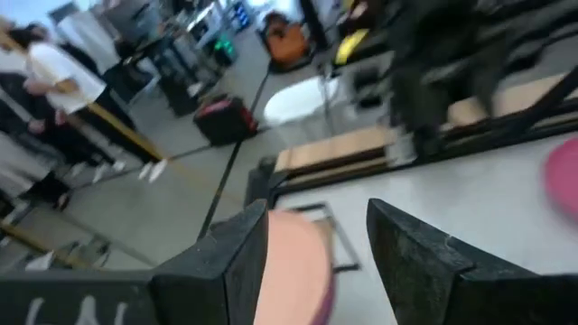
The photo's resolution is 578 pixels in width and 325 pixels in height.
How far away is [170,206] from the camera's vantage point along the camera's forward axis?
2.511 m

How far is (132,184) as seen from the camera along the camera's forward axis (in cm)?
314.8

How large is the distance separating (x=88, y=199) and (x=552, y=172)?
4072mm

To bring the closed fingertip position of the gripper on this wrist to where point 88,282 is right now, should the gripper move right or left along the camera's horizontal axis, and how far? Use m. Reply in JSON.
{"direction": "left", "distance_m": 0.034}

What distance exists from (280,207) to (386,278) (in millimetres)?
613

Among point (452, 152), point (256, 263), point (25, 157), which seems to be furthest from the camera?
point (25, 157)

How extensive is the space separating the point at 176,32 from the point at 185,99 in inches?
35.40

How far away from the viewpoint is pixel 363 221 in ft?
1.858

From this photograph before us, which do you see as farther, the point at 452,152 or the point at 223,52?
the point at 223,52

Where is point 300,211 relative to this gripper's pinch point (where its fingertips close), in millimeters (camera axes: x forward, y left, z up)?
(546, -10, -85)

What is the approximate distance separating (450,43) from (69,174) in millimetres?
4809

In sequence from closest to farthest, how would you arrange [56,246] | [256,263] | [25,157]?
[256,263], [56,246], [25,157]

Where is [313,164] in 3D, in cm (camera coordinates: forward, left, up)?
(72.5, -5.5, 0.2)

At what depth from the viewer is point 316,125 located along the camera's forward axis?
1395mm

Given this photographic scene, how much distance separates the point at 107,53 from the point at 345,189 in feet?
15.516

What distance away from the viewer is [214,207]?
7.398 feet

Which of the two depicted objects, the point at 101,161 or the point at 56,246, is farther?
the point at 101,161

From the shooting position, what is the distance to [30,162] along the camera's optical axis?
11.245 ft

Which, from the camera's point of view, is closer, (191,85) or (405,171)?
(405,171)

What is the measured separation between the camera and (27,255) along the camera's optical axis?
2.736 meters

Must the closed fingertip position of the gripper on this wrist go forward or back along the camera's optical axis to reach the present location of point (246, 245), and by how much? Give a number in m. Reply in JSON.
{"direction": "back", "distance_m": 0.036}

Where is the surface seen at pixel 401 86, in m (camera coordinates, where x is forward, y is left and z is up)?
(0.302, -0.114, 0.082)

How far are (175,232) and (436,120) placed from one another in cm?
226.6

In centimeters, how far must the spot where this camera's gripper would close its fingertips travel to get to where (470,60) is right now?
26.5

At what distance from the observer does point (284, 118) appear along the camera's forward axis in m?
1.440

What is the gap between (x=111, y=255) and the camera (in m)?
2.404

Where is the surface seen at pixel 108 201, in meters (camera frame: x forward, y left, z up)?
(3.105, 1.956, -0.390)
